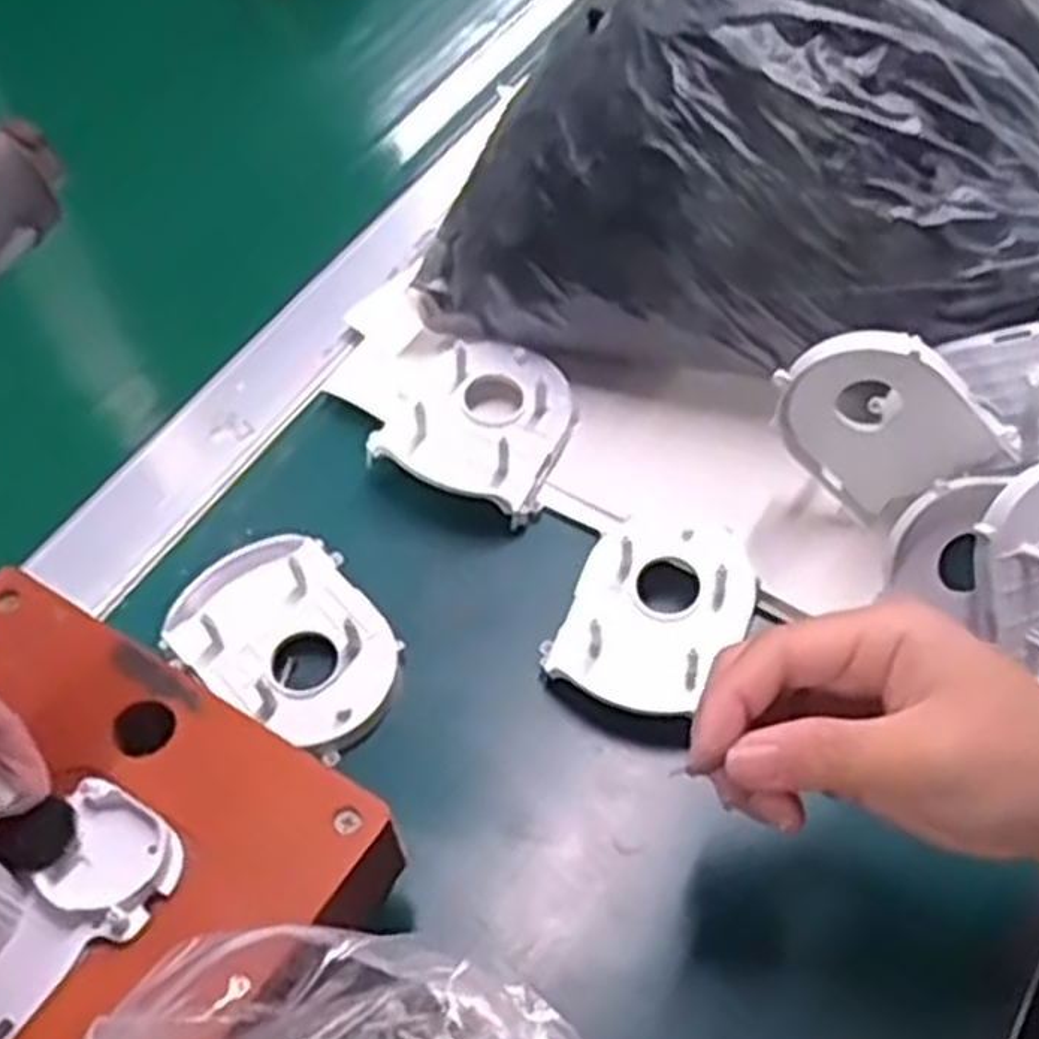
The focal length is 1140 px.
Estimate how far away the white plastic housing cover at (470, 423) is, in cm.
46.9
